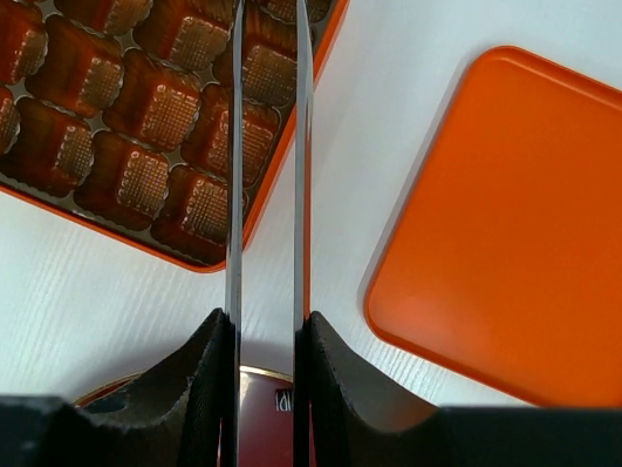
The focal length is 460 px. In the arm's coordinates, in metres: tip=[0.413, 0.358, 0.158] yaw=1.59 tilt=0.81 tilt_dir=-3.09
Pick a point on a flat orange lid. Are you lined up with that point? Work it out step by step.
Flat orange lid: at (520, 218)
Spot straight below the gripper: (280, 279)
Gap right in the image ≈ 0.146 m
Gap up in the image ≈ 0.038 m
Image right, in the arm's axes = (cos(yaw), sin(yaw)) = (cos(1.59), sin(1.59)) = (-0.019, 1.000)
Image up, in the arm's axes = (-sin(yaw), cos(yaw)) = (-1.000, -0.019)
Move = gap right × image right + gap up × image up = 0.146 × (-0.019, 1.000) + 0.038 × (-1.000, -0.019) = (-0.041, 0.145) m
Goal = tip + move = (0.413, 0.358) + (-0.041, 0.145) = (0.372, 0.503) m
Length of the move = √((-0.041)² + 0.145²) = 0.151 m
Lined up (within 0.02 m)? 0.151 ≥ 0.02, so no
